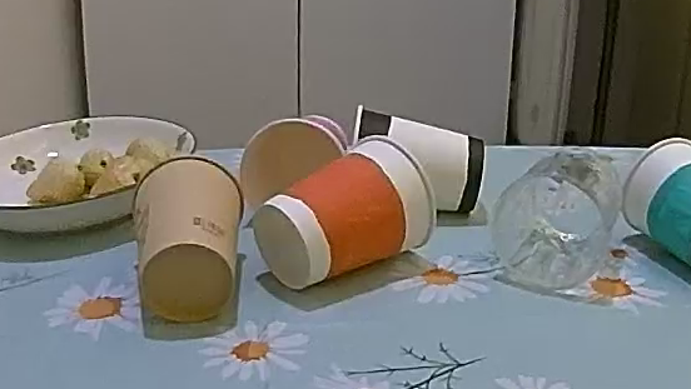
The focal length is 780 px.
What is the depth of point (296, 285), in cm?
43.9
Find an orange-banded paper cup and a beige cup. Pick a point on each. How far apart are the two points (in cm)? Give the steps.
Orange-banded paper cup: pixel (368, 207), depth ≈ 43.9 cm
Beige cup: pixel (188, 200), depth ≈ 40.9 cm
Gap across the image ≈ 9.8 cm
Depth gap = 43.9 − 40.9 = 3.0 cm
Total distance = √(gap across the image² + depth gap²) = √(9.8² + 3.0²) = 10.2 cm
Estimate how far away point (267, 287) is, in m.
0.447
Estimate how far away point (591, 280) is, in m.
0.475
